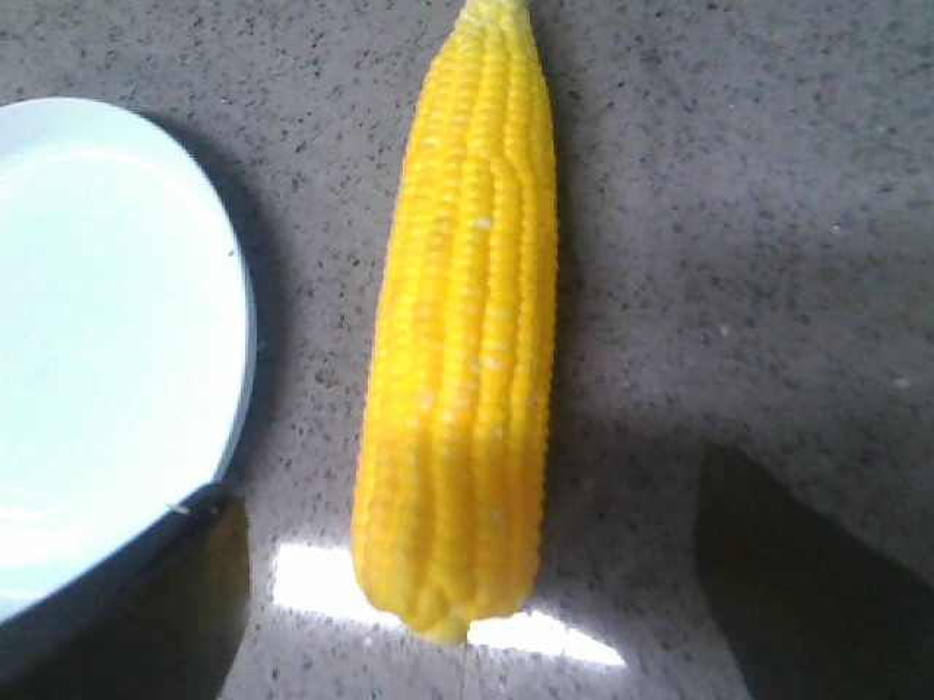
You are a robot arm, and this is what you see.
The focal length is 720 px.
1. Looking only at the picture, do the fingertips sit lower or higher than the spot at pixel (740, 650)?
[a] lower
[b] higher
b
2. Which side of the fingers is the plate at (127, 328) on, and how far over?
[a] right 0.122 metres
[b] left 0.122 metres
b
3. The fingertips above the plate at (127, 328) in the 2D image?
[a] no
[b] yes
a
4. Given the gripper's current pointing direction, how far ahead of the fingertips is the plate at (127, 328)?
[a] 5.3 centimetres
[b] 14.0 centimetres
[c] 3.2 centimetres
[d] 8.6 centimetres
b
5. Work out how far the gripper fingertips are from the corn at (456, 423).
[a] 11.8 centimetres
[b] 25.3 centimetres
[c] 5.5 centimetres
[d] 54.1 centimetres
c
